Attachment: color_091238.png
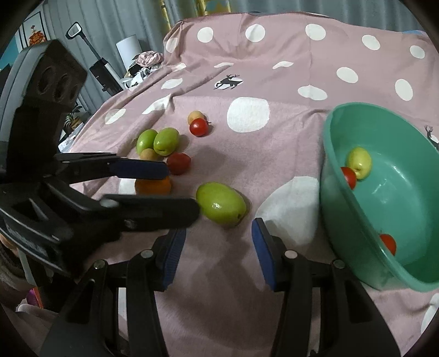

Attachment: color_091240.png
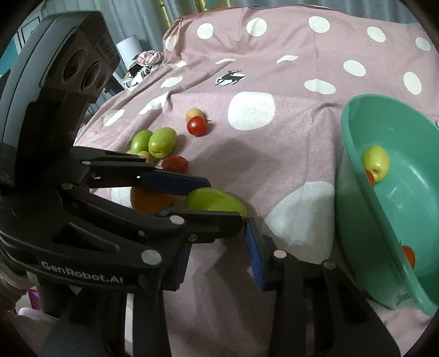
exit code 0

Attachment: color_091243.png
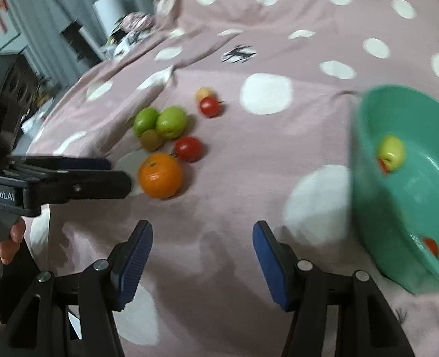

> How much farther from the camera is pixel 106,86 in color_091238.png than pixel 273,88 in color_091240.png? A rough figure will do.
0.75m
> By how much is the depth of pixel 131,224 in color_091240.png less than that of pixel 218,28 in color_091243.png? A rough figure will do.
0.44m
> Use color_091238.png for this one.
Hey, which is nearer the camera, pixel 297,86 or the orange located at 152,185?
The orange located at 152,185
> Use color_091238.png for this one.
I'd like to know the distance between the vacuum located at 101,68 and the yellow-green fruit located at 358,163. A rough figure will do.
1.58m
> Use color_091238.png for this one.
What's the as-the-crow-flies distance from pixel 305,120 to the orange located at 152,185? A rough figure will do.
0.21m
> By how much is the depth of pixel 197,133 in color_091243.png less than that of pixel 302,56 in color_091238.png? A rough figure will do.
0.11m
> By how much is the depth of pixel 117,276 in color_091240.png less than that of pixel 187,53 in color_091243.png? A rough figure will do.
0.37m
